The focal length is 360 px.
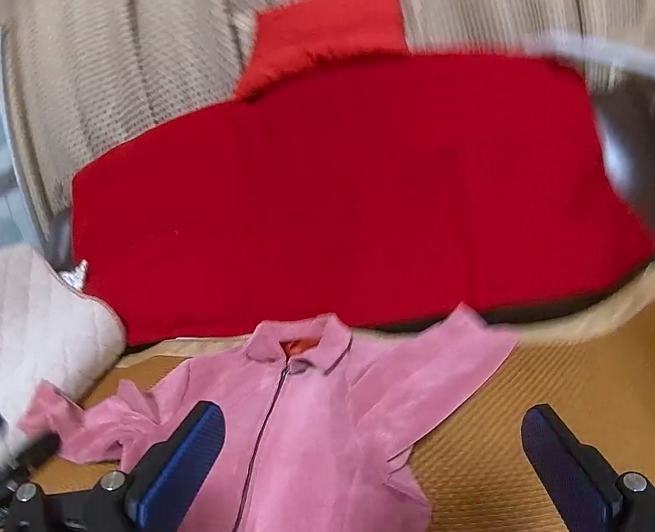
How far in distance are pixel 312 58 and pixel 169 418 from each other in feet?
2.27

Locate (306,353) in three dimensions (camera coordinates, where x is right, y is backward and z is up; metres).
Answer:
(-0.032, -0.516, -0.128)

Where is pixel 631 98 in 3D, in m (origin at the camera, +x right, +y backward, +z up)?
(0.623, -0.490, 0.378)

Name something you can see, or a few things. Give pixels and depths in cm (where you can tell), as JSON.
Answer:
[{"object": "tan woven mat", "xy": [627, 413], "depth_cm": 25.1}, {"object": "pink zip-front jacket", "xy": [306, 459], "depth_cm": 34.5}, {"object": "white quilted cushion", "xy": [2, 325]}, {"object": "large red cloth", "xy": [352, 202], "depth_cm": 62.4}]

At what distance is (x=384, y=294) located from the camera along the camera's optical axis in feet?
1.97

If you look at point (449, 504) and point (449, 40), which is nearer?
point (449, 504)

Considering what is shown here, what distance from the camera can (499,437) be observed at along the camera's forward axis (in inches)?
11.57

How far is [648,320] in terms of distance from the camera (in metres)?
0.32

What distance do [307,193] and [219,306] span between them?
0.28m

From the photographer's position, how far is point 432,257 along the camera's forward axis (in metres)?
0.57

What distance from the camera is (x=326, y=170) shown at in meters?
0.64

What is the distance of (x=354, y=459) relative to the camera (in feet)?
1.10

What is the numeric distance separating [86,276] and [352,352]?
2.574 feet

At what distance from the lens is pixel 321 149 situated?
2.121 ft

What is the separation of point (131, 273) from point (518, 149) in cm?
86.7

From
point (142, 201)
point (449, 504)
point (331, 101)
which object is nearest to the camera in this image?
point (449, 504)

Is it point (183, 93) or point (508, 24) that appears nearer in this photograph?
point (508, 24)

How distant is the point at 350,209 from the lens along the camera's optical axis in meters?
0.62
